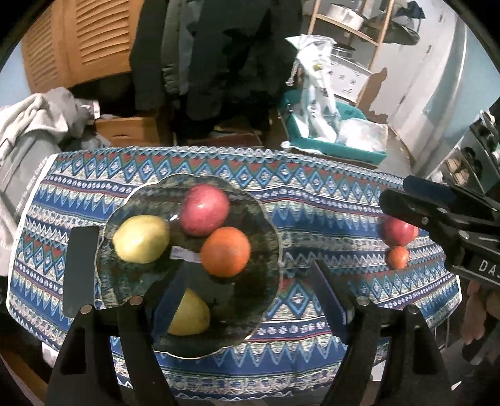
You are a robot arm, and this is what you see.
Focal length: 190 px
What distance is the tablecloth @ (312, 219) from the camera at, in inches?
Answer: around 11.7 inches
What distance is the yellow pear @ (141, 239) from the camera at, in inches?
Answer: around 8.1 inches
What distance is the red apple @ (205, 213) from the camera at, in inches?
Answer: around 8.9 inches
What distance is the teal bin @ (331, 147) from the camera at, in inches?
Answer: around 18.4 inches
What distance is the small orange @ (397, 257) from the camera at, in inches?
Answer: around 10.7 inches
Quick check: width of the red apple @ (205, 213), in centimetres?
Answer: around 5.8 centimetres
